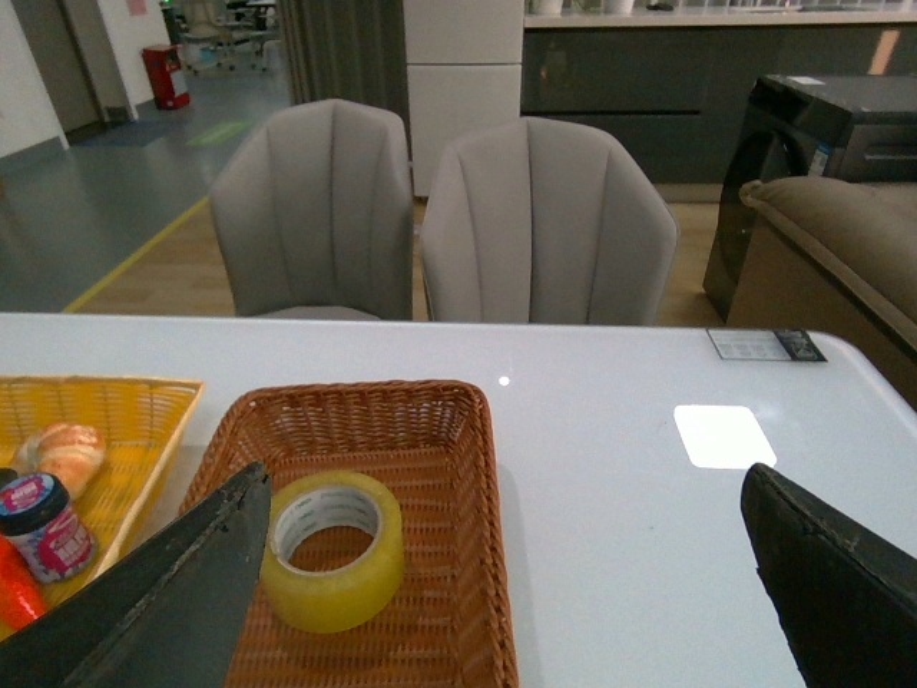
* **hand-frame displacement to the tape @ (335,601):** 9.1 centimetres left, 26.5 centimetres down and 16.9 centimetres forward
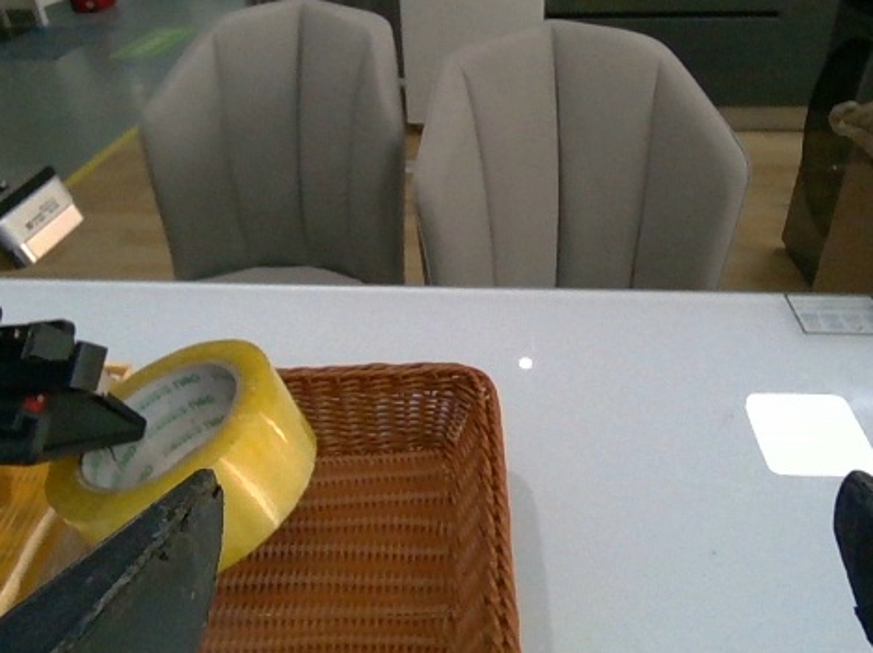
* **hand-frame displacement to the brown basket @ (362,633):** 7.2 centimetres left, 31.2 centimetres down and 21.5 centimetres forward
